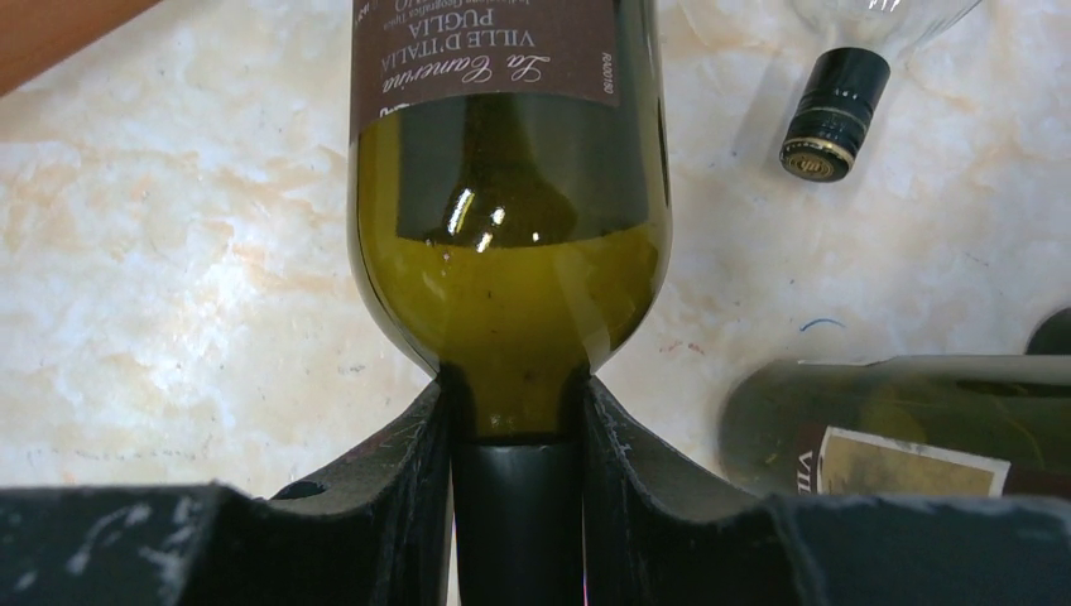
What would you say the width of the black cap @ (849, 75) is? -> 2.8 cm.
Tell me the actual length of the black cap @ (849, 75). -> 5.4 cm.
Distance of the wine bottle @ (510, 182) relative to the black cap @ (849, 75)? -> 18.9 cm.
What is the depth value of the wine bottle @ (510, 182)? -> 9.6 cm.
